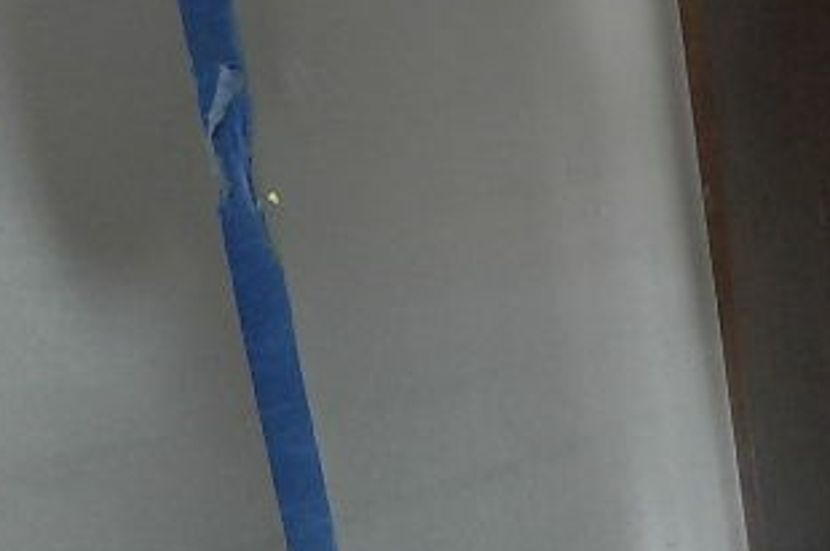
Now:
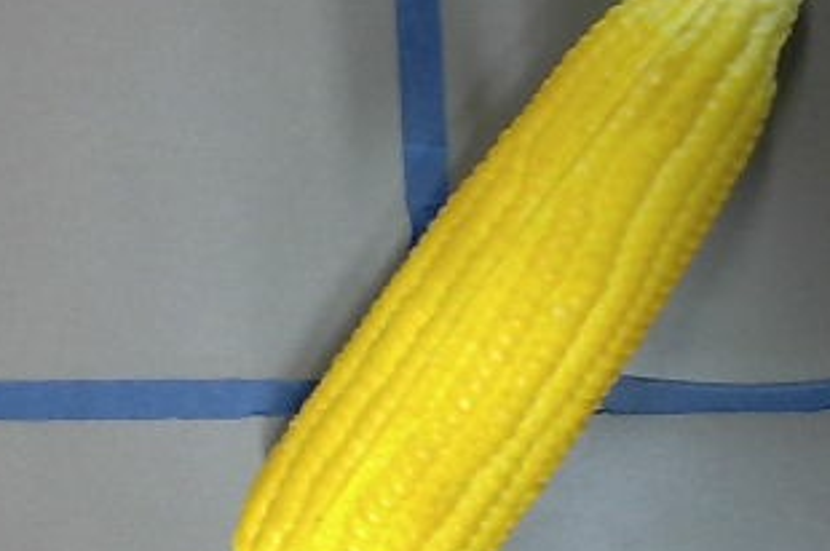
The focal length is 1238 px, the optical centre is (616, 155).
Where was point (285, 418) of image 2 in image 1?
out of view
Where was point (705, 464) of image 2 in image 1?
out of view
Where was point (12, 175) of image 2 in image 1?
out of view
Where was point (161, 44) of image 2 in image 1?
out of view
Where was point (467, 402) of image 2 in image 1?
out of view
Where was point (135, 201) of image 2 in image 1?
out of view
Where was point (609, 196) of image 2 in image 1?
out of view
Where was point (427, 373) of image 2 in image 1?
out of view
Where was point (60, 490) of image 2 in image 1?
out of view
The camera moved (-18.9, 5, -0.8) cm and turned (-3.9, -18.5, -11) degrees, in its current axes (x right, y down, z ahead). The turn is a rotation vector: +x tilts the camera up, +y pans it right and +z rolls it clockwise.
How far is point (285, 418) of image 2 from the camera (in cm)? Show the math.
In image 1: out of view, so can't triangulate
Depth ≈ 29.5 cm
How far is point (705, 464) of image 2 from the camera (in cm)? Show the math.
In image 1: out of view, so can't triangulate
Depth ≈ 29.8 cm
